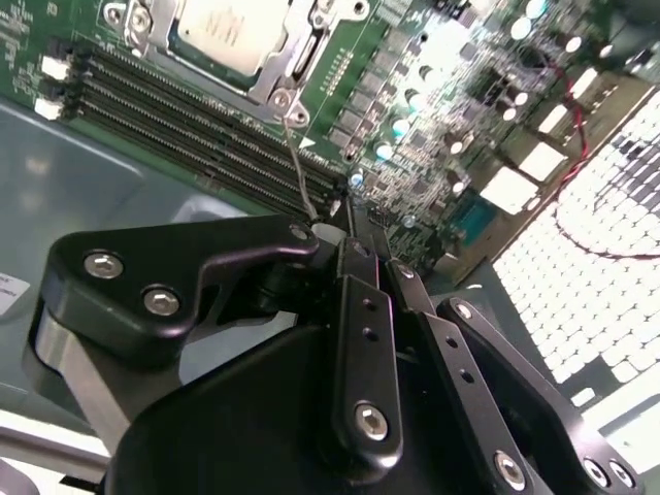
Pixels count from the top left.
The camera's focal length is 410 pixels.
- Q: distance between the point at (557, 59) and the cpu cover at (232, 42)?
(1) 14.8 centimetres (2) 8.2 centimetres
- (1) 14.8 centimetres
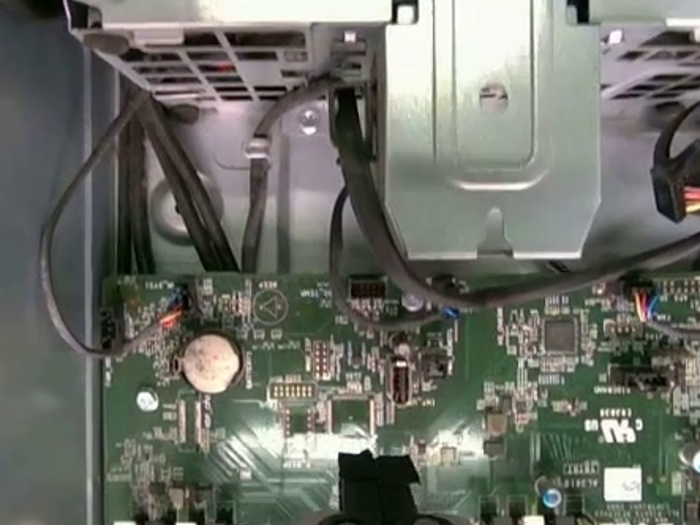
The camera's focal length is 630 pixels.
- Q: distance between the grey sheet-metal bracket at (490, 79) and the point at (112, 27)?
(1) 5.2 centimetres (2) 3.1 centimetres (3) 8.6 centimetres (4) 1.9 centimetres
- (3) 8.6 centimetres
